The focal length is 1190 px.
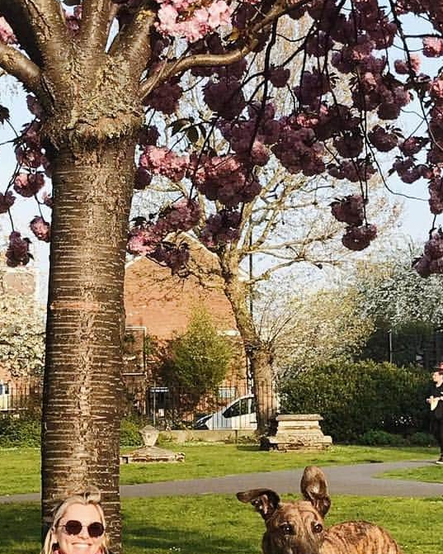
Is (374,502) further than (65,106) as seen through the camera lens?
Yes

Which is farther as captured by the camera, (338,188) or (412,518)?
(338,188)

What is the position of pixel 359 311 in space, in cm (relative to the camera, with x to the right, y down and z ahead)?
(601, 152, 5213)

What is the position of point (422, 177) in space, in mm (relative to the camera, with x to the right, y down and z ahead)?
(1542, -762, 9212)

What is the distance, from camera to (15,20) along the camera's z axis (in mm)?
6585

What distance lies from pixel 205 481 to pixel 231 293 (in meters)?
13.3

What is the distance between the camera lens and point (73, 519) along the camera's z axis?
202 inches

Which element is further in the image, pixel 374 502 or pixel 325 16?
pixel 374 502

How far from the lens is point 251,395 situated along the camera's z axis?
133 ft

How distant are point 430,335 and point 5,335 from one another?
1888cm

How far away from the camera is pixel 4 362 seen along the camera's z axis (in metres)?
41.4

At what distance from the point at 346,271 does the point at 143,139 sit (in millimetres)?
33150

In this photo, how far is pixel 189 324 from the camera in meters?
44.9

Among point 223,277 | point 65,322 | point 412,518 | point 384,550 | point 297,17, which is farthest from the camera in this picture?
point 223,277

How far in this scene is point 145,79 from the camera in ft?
22.3

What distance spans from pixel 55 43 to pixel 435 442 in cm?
2709

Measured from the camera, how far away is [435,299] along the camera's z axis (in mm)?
52162

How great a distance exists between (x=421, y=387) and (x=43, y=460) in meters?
27.2

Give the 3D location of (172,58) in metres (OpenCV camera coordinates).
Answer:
(-0.32, -1.44, 7.93)

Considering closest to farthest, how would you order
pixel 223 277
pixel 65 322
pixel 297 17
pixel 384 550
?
pixel 384 550, pixel 65 322, pixel 297 17, pixel 223 277

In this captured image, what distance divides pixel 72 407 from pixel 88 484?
1.32 feet

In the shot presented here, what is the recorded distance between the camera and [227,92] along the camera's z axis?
9019mm

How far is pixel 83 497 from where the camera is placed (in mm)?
5242
